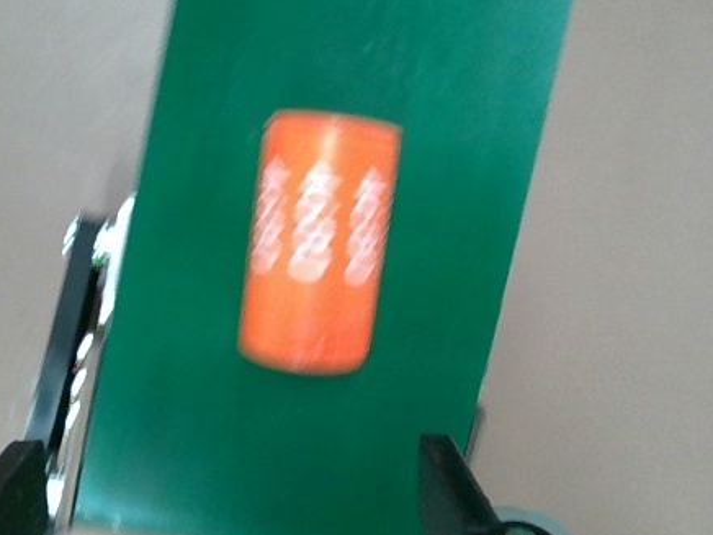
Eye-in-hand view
does the gripper need to shift left to line up with the orange cylinder at <316, 238>
(yes/no) no
Measured only along the gripper's pointing direction, how far away from the fingertips is the orange cylinder at <316, 238>, in centimetres? 6.8 cm.
Does the robot need to move its hand up or down, as its camera sees things, to point at the orange cylinder at <316, 238>? The gripper should go up.
